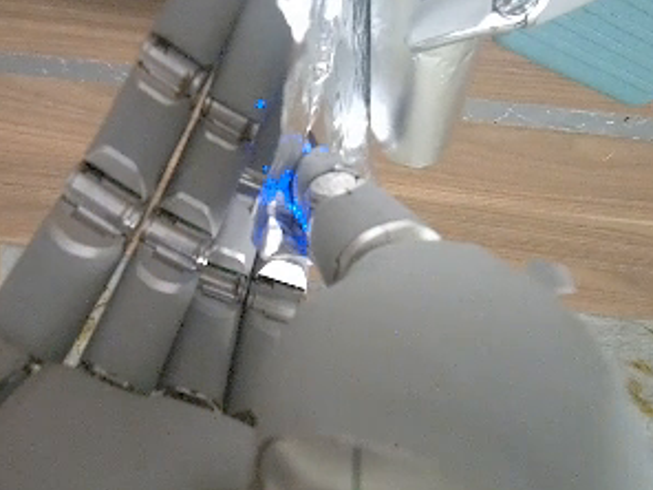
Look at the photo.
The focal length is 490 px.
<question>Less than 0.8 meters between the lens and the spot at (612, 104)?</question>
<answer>Yes</answer>
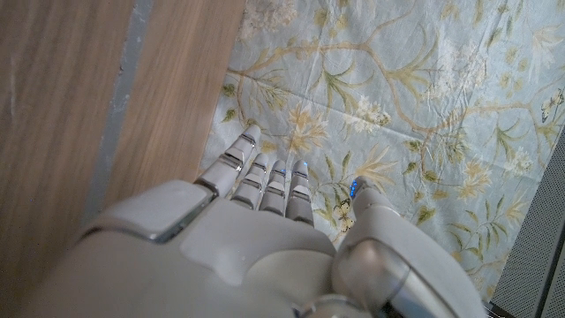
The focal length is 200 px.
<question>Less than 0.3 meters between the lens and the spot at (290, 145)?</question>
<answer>No</answer>
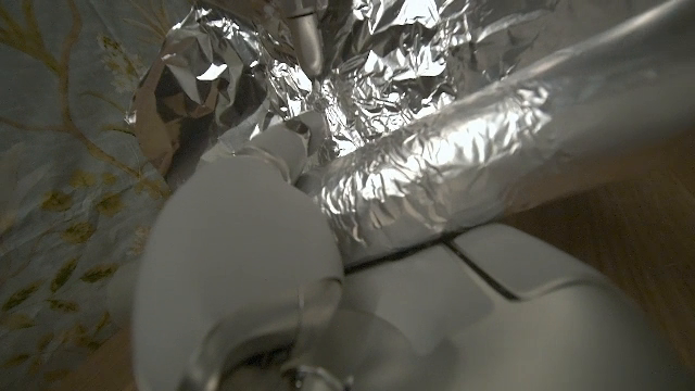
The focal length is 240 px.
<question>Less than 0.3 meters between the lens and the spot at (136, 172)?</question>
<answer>No</answer>
